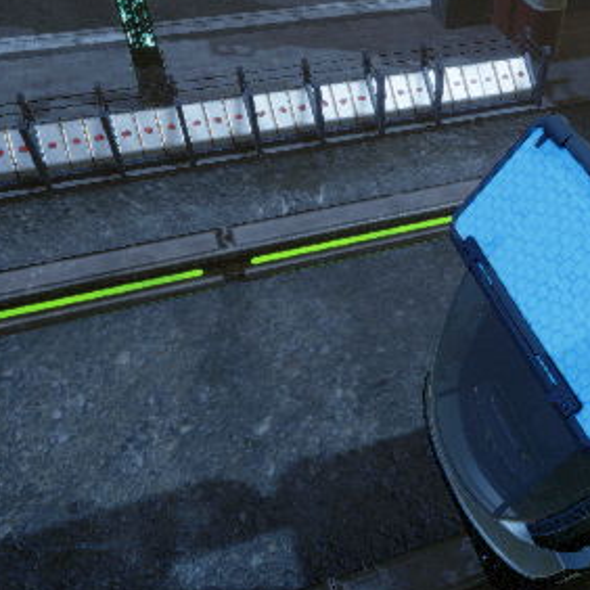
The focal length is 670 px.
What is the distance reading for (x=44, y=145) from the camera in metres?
12.9

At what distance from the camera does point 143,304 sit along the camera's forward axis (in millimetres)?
12250

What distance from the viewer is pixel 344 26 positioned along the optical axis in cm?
1684

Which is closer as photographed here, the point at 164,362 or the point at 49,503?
the point at 49,503

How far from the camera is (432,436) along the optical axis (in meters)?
6.57

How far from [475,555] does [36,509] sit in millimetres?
5852

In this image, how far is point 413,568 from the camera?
7.62 metres

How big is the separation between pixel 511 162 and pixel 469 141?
8.84 meters

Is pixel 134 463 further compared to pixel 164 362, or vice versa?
pixel 164 362

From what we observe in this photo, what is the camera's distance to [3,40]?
17.0m

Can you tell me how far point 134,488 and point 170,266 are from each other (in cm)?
378

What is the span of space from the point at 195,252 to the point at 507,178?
24.3 feet

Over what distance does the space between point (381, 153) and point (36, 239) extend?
6.40 meters

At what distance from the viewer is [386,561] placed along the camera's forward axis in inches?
304

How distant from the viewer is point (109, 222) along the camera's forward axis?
13094 mm

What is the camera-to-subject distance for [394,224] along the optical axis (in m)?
12.6

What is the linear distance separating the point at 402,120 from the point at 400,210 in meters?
2.25

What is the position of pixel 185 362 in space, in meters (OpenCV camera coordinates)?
(-1.61, 1.11, 11.23)

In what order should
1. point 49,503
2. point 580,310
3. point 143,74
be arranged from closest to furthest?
point 580,310, point 49,503, point 143,74

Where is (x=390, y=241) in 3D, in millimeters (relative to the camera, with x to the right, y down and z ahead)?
(1864, -985, 12531)

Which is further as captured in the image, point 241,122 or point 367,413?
point 241,122

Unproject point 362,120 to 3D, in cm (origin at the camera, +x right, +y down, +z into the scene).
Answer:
(145, -342, 1343)

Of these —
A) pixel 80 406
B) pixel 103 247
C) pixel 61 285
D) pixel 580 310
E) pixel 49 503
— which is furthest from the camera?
pixel 103 247
